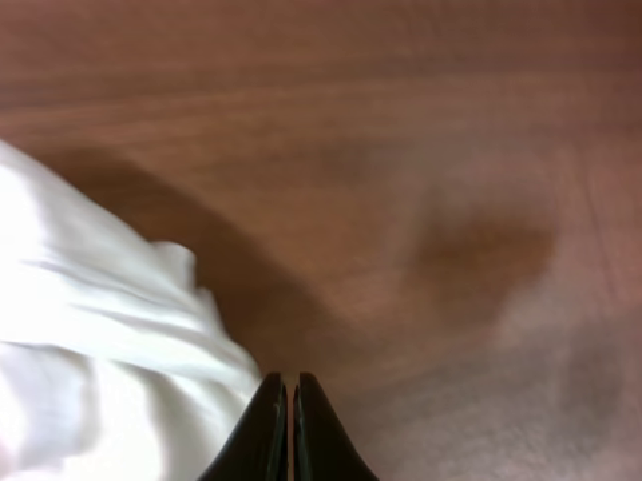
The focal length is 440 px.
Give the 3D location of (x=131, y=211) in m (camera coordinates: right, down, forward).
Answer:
(-0.082, -0.012, 0.183)

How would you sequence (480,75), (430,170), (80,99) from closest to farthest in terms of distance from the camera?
(80,99) → (430,170) → (480,75)

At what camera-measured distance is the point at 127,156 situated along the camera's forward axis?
7.35 inches

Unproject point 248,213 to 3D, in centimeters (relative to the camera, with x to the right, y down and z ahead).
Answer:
(-3.4, -1.3, 19.8)

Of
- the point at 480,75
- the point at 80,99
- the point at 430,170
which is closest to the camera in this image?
the point at 80,99

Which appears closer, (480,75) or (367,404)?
(367,404)

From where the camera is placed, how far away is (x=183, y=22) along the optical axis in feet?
0.675

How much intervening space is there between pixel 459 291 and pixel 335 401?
84 millimetres

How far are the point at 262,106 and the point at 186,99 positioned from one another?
0.036m

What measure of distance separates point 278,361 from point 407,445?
72 mm

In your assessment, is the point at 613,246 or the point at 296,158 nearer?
the point at 296,158

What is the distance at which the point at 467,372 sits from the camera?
0.217 m

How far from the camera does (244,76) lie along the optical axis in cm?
21.0

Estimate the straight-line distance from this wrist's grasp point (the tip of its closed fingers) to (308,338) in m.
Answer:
0.102

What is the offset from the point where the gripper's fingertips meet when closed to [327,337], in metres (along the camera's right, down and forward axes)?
(0.009, 0.010, 0.104)

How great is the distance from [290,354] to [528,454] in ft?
0.430

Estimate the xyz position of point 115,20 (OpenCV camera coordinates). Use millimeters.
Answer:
(-96, -103, 196)

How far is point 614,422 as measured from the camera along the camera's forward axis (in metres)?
0.237

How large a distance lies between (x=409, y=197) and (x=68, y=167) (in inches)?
6.29

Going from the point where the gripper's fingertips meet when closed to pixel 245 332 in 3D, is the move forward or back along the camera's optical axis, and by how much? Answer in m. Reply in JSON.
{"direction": "forward", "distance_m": 0.093}

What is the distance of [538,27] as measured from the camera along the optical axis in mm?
273

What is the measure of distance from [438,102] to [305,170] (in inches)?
3.47

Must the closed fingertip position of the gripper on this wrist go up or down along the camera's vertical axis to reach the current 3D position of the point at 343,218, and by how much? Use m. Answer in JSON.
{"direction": "up", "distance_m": 0.045}

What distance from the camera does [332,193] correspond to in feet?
0.698

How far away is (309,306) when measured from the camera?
0.199 meters

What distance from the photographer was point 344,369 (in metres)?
0.199
